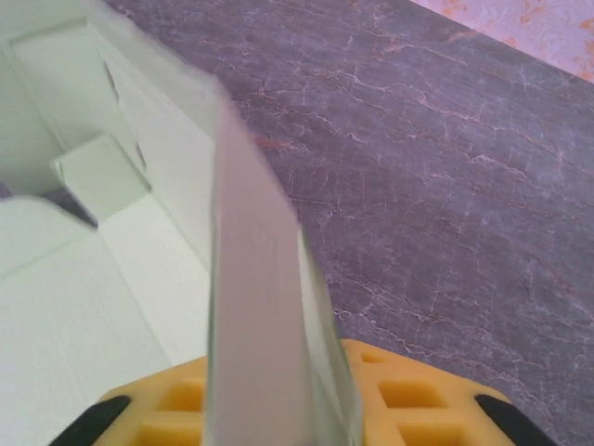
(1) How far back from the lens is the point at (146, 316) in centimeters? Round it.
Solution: Depth: 18cm.
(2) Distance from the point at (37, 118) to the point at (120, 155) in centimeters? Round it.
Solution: About 4cm.
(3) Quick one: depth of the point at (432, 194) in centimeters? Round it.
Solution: I'd estimate 25cm.
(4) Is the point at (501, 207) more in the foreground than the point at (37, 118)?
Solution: No
